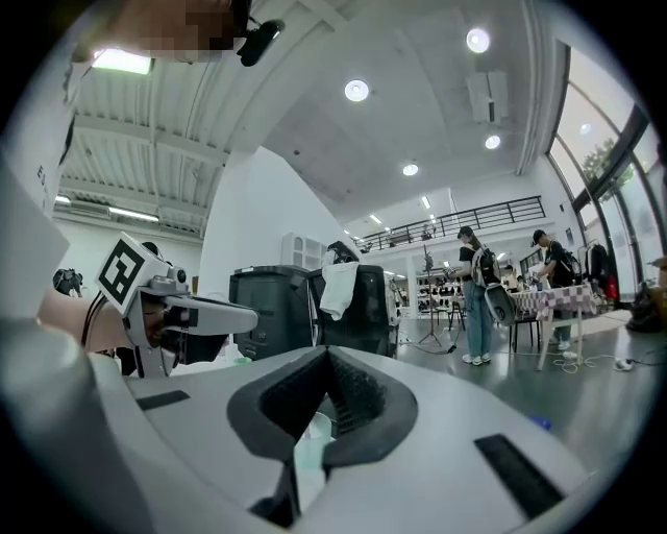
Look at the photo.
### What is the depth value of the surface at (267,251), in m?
2.228 m

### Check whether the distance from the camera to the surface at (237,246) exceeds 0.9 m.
yes

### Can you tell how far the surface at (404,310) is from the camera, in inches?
169.9 in

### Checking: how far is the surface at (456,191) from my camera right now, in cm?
414.5 cm

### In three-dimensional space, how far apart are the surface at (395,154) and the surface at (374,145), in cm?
72.8 cm

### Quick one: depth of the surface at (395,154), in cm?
390.0 cm

